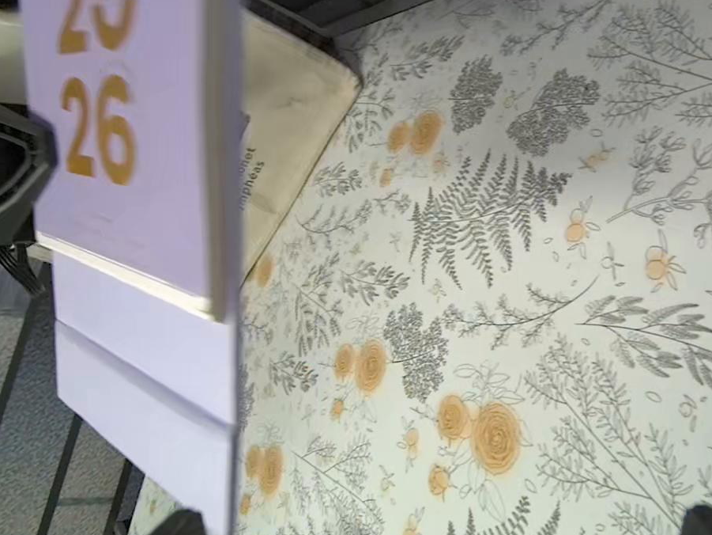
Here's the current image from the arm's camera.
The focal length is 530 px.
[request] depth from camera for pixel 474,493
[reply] 33.7 centimeters
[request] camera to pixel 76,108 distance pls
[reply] 23.2 centimeters
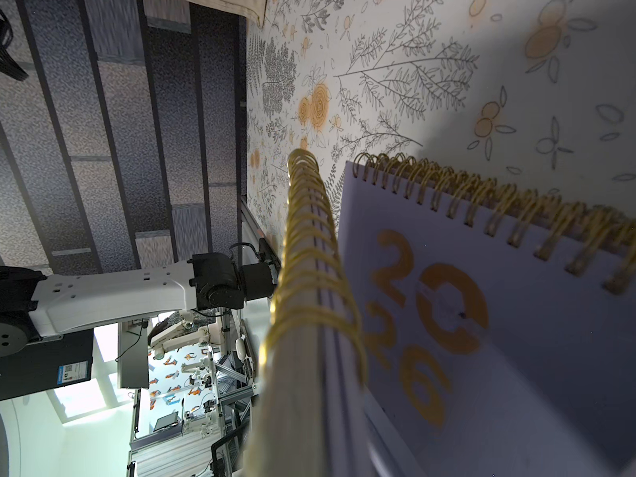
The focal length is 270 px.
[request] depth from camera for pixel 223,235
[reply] 76.7 centimeters
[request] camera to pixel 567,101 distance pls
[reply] 11.9 centimeters
